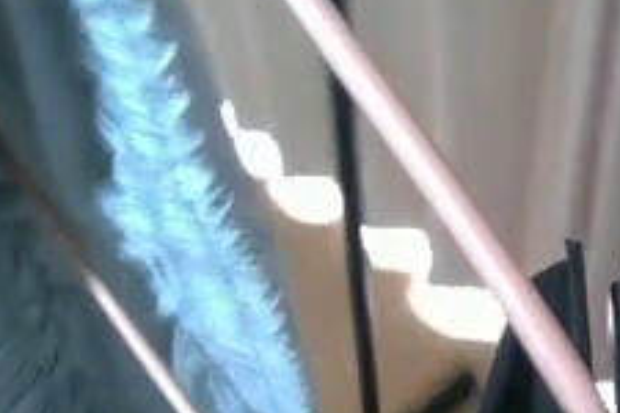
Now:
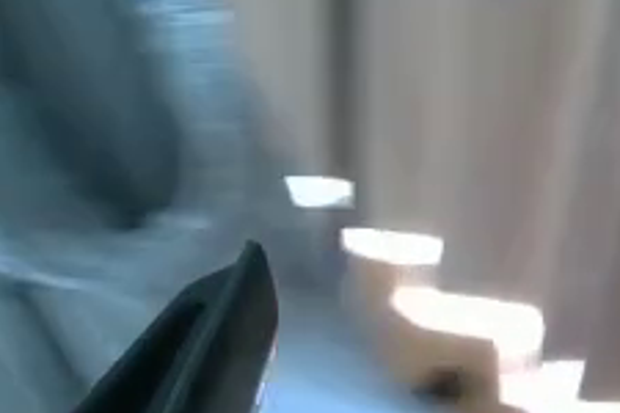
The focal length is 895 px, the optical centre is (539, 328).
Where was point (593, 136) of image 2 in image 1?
[586, 136]
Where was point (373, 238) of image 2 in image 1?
[374, 243]
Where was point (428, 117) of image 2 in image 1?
[421, 124]
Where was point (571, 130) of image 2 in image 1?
[563, 131]
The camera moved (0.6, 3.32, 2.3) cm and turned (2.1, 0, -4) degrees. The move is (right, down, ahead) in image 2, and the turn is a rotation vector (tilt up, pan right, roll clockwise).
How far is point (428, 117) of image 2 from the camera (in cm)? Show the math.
Match in image 1: (421, 124)
Lens distortion: small
Corrected for the turn = (421, 124) rotated by (-2.1, 0, 4) degrees = (435, 151)
Shift in y = 151 − 117 = 34 px
Pixels from centre = 151 − 328 = -177 px
Depth = (focal length × move down − pixels from centre × move ahead) / shift = (895 × 3.32 − (-177) × 2.3) / 34 = (2971.4 − (-407.1)) / 34 = 3378.5 / 34 = 99.4 cm
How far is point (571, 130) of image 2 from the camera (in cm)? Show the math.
Match in image 1: (563, 131)
Lens distortion: small
Corrected for the turn = (563, 131) rotated by (-2.1, 0, 4) degrees = (575, 167)
Shift in y = 167 − 130 = 37 px
Pixels from centre = 167 − 328 = -161 px
Depth = (focal length × move down − pixels from centre × move ahead) / shift = (895 × 3.32 − (-161) × 2.3) / 37 = (2971.4 − (-370.3)) / 37 = 3341.7 / 37 = 90.3 cm
